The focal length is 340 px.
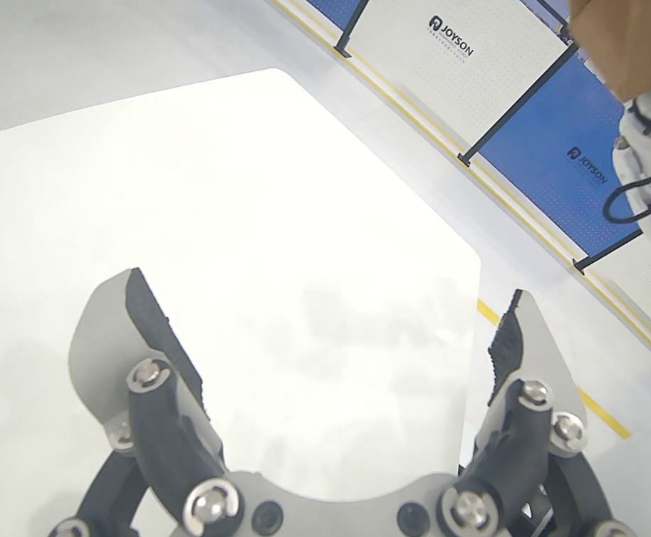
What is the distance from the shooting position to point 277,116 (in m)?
0.60

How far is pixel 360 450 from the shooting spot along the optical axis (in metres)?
0.33

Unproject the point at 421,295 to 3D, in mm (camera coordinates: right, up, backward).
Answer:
(153, -43, -536)

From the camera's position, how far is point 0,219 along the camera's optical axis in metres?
0.27

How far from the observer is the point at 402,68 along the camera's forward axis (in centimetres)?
280.1

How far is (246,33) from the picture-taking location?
2270 millimetres

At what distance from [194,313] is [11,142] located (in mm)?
231

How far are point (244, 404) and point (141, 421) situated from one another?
246mm

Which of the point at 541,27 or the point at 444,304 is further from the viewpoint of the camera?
the point at 541,27

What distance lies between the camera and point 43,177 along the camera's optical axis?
0.31 m

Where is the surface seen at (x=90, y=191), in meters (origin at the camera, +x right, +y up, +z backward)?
(-0.225, 0.074, -0.331)

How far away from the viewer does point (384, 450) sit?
34.6cm

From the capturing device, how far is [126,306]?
0.09m

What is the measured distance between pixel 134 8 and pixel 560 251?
3499 mm

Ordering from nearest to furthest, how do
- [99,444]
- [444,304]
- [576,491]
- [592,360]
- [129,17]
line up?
1. [576,491]
2. [99,444]
3. [444,304]
4. [129,17]
5. [592,360]

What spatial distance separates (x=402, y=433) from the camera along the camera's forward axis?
14.62 inches

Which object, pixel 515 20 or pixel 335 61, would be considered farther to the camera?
pixel 335 61

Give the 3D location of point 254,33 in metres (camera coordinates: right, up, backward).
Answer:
(-0.482, 1.597, -2.324)

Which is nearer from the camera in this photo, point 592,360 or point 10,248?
point 10,248

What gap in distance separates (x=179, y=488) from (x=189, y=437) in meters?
0.01

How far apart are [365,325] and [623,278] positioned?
352.7 cm

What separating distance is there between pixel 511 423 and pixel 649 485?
436 millimetres

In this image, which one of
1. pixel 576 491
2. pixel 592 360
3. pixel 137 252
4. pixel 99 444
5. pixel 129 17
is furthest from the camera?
pixel 592 360
